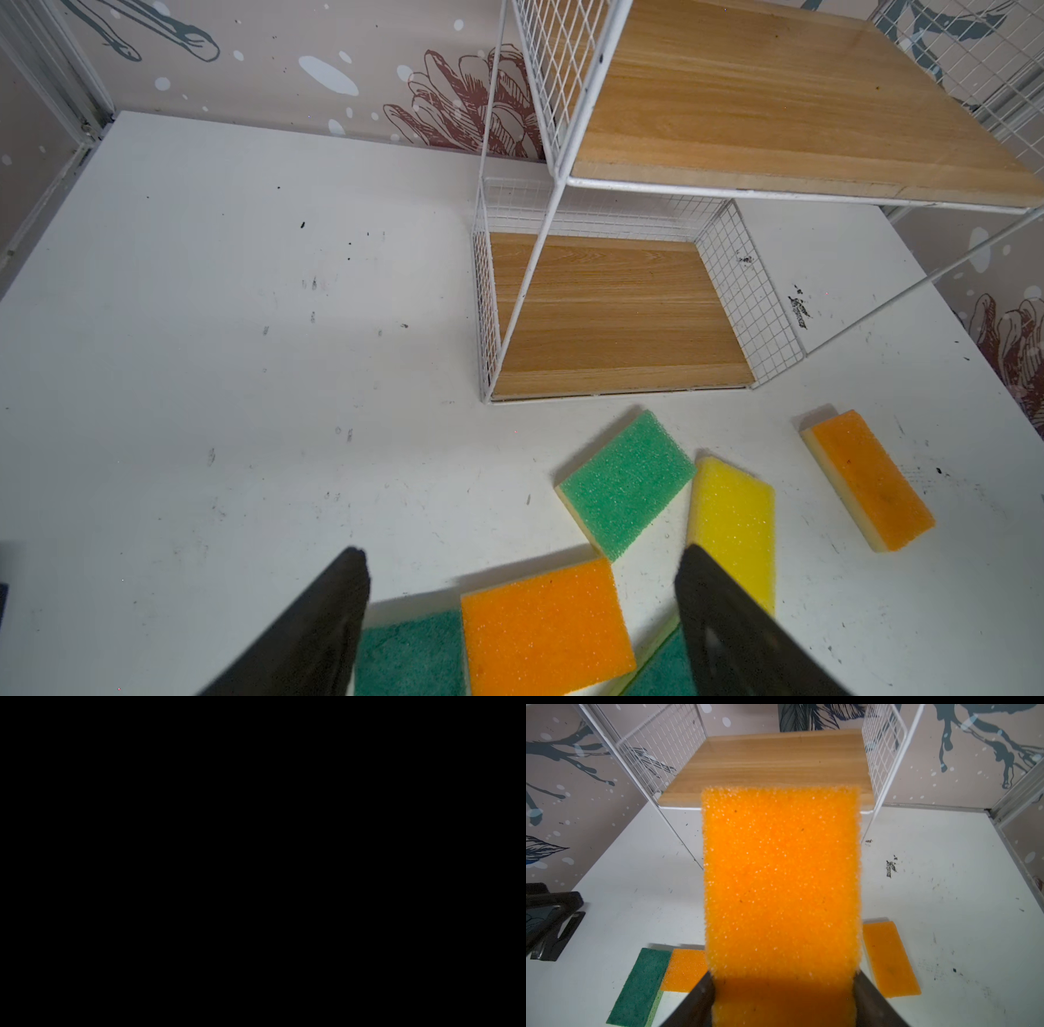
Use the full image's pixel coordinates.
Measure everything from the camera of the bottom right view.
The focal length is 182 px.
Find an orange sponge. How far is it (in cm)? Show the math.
Location: (780, 877)
Edges: (704, 908), (861, 905)
Apparent size = √((861 − 704)² + (908 − 905)²) = 157 px
Real size ≈ 6.7 cm
Depth = focal length × real size / apparent size = 182 × 6.7 / 157 = 7.8 cm
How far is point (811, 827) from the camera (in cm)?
7.7
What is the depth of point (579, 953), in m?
0.40
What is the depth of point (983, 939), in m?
0.35
